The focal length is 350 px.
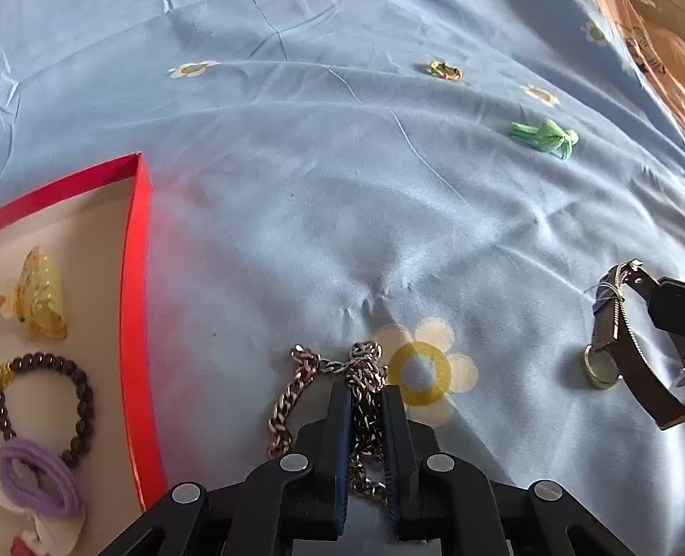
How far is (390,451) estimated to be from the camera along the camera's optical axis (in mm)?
81

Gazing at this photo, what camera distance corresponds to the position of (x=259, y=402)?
120 mm

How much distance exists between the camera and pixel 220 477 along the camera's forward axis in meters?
0.102

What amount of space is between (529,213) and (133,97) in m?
0.309

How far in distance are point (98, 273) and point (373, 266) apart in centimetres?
13.7

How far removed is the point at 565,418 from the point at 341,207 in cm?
14.1

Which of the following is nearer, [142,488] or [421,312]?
[142,488]

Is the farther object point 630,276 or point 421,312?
point 421,312

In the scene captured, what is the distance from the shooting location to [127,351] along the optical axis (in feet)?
0.340

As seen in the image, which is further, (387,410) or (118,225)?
(118,225)

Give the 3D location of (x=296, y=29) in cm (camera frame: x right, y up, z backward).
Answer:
(-5.1, 25.6, -29.3)

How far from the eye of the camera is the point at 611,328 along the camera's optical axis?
0.080m

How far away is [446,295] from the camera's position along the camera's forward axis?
5.84 inches

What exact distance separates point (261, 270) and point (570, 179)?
0.678ft

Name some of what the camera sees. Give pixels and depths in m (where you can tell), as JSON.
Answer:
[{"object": "purple hair tie", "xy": [36, 479]}, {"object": "silver chain", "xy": [288, 404]}, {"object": "dark bead bracelet", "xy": [44, 406]}, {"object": "gold ring", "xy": [597, 372]}, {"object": "red box", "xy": [138, 295], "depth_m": 0.130}]

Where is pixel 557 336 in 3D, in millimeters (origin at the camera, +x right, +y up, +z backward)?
(96, -25, -135)

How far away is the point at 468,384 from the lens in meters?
0.125

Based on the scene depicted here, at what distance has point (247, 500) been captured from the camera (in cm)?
6.1
